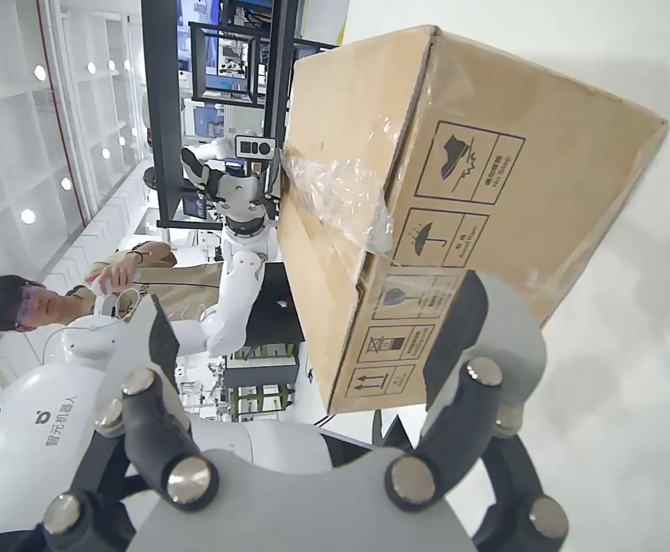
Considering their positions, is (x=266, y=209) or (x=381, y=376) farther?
(x=266, y=209)

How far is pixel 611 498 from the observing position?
0.19m

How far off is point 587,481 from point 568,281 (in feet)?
0.46

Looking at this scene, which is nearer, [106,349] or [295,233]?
[295,233]

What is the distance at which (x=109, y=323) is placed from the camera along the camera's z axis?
0.57 m

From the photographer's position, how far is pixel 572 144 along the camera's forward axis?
0.15 metres

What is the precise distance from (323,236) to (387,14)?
18.16 inches

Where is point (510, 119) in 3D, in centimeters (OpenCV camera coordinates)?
(8.1, -7.1, 13.4)

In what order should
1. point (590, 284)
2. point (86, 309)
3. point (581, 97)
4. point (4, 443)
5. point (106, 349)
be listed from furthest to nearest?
point (86, 309) > point (106, 349) > point (4, 443) > point (590, 284) > point (581, 97)

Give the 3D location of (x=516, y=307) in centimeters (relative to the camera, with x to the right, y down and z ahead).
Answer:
(5.1, 0.9, 8.6)

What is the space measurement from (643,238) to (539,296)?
6.9cm

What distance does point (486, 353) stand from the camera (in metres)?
0.08

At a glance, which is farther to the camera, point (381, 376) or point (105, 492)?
point (381, 376)

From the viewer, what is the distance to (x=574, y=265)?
0.680 ft

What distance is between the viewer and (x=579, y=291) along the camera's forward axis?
0.708ft

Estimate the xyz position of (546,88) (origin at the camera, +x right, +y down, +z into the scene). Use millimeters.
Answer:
(96, -84, 129)

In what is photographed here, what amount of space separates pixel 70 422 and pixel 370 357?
0.45 metres

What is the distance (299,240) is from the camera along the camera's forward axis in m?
0.33

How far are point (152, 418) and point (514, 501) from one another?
8.2 centimetres

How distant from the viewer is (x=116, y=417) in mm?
72

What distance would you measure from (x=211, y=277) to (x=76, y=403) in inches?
27.47

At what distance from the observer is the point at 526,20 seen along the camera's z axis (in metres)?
0.23

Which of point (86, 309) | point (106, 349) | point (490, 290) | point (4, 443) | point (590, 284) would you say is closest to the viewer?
point (490, 290)
